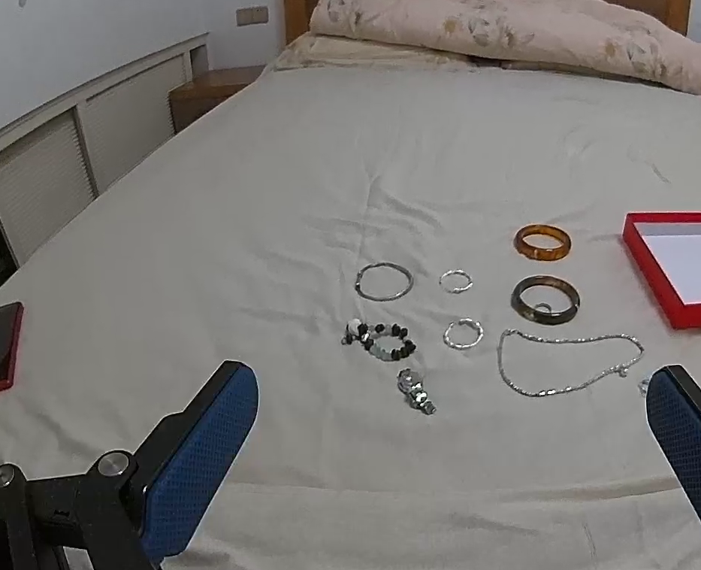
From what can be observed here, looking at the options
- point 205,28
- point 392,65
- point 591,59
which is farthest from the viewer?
point 205,28

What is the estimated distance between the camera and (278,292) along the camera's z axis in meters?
0.560

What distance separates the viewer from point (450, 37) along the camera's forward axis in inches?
54.54

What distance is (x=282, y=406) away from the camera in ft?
1.386

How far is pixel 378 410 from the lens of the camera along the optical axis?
16.01 inches

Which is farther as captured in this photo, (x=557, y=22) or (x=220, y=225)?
(x=557, y=22)

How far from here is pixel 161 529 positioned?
7.3cm

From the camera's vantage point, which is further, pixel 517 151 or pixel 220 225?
pixel 517 151

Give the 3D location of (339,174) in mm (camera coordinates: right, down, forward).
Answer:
(-21, -192, 802)

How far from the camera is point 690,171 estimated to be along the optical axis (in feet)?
2.372

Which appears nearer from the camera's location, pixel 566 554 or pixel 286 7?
pixel 566 554

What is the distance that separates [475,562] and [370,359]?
0.226 m

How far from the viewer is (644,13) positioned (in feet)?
4.717

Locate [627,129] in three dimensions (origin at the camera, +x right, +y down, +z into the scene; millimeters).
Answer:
(650, -365, 912)

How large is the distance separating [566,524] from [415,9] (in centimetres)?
162.4

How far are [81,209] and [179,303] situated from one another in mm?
1241

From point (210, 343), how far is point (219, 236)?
0.226 meters

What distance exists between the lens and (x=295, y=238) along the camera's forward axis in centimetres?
64.9

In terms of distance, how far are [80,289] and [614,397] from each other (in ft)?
2.261

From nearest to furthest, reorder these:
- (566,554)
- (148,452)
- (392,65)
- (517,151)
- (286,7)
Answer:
(148,452) → (566,554) → (517,151) → (392,65) → (286,7)

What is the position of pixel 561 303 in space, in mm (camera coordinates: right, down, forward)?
(236, 24, 484)

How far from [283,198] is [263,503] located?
515 millimetres

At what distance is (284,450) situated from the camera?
384 millimetres
